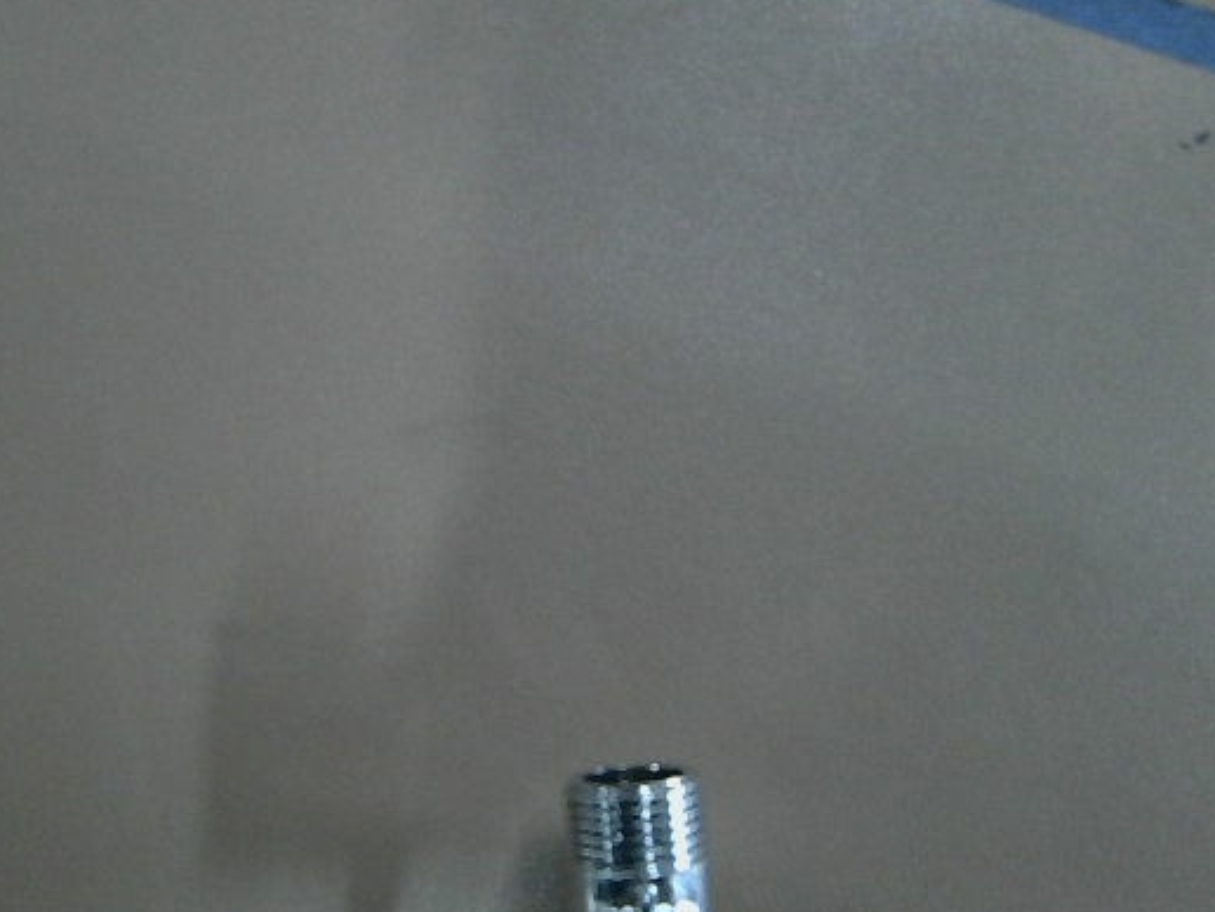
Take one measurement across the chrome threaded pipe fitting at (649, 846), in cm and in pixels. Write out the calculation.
Physical span ≈ 1.8 cm
Opposite edges: (577, 857), (703, 839)
Span in pixels = √((703 - 577)² + (857 - 839)²) = 127 px
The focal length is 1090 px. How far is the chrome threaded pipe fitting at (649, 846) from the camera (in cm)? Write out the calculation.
Distance from the camera = focal length · physical span / span in pixels = 1090 · 1.8 / 127 = 15.4 cm
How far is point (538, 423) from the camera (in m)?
0.19
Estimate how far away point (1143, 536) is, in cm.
18.8
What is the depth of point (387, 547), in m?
0.19
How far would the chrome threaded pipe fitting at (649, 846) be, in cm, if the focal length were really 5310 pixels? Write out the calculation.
Distance from the camera = focal length · physical span / span in pixels = 5310 · 1.8 / 127 = 75.3 cm
